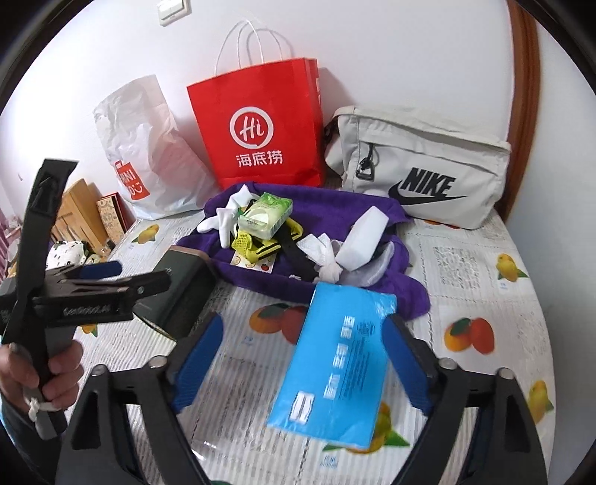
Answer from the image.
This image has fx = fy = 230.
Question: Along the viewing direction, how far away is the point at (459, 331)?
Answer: 23.1cm

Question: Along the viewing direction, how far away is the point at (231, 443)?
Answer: 17.4cm

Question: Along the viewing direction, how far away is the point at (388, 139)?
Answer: 31.7cm

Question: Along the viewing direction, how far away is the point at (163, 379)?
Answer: 6.3cm

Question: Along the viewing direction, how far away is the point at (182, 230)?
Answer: 44.0cm

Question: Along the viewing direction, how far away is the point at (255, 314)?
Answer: 29.0cm

